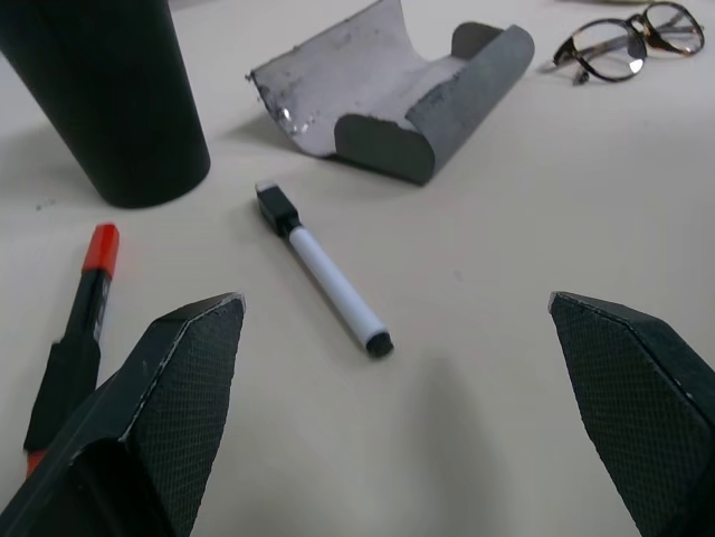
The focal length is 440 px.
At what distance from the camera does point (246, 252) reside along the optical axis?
0.609ft

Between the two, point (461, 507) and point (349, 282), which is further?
point (349, 282)

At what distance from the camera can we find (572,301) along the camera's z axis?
0.305 feet

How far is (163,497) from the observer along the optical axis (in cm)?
6.1

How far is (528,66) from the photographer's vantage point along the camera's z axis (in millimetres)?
283

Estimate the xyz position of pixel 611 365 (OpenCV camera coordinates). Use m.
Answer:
(0.045, 0.017, 0.077)

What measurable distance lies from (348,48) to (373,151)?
0.10 meters

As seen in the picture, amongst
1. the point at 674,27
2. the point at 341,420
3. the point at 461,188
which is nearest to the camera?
the point at 341,420

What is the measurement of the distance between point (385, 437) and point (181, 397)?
0.07m

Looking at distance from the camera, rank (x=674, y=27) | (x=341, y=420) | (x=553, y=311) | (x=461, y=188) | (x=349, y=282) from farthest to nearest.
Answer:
(x=674, y=27) → (x=461, y=188) → (x=349, y=282) → (x=341, y=420) → (x=553, y=311)

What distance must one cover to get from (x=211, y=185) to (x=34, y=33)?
3.59 inches

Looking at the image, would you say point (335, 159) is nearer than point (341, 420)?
No

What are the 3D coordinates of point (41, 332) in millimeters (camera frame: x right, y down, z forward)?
(-116, 24, 160)

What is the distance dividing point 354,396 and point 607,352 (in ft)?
0.25

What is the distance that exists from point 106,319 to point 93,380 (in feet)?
0.10

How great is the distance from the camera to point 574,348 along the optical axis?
3.59 inches

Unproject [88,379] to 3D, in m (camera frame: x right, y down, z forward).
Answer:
(-0.086, 0.035, 0.139)

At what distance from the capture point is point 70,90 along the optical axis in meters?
0.17

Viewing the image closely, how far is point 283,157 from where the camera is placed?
0.793 ft

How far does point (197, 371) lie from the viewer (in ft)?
0.25

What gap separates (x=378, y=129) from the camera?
0.682ft

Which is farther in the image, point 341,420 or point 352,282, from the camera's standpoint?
point 352,282

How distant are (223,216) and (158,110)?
0.178ft
